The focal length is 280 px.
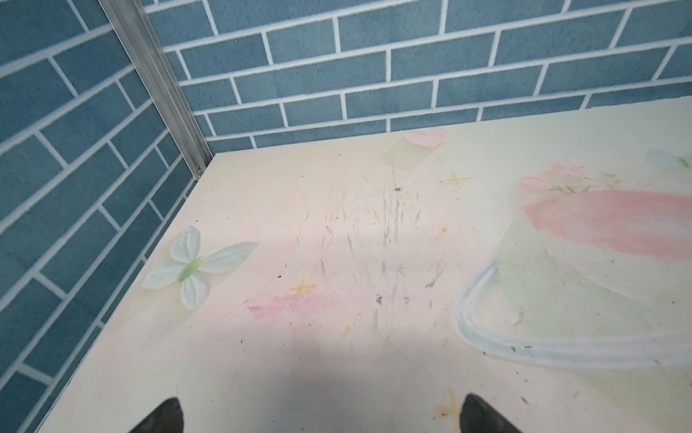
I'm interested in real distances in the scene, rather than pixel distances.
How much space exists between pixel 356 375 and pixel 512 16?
400 mm

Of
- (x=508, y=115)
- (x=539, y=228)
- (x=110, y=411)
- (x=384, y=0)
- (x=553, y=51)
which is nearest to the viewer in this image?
(x=110, y=411)

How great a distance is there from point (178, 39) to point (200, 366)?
394 mm

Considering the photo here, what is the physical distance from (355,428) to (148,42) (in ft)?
1.56

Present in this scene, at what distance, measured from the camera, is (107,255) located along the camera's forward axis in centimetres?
30.1

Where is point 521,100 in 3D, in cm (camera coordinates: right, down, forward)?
(23.1, -14.1, 41.9)

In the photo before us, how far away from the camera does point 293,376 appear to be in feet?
0.61

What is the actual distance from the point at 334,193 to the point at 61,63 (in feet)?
1.01

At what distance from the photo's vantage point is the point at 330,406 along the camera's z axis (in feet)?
0.56

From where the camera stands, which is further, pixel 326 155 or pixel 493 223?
pixel 326 155

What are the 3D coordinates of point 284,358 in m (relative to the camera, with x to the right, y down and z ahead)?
(-0.046, 0.099, 0.196)

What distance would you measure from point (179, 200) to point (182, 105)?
0.443 feet

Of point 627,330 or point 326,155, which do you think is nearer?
point 627,330

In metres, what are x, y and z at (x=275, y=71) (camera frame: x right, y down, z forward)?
(-0.101, -0.186, 0.403)

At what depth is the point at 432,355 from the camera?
0.19m

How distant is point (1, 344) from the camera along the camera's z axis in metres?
0.20

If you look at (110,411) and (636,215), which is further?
(636,215)

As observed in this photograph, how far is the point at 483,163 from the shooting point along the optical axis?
1.107 ft

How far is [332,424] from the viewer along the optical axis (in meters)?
0.16

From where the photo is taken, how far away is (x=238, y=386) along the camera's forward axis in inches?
7.26

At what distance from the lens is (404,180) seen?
0.33m

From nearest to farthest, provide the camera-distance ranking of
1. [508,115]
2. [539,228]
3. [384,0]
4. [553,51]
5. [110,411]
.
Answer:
[110,411], [539,228], [384,0], [553,51], [508,115]

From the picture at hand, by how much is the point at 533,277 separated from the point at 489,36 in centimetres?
28.4
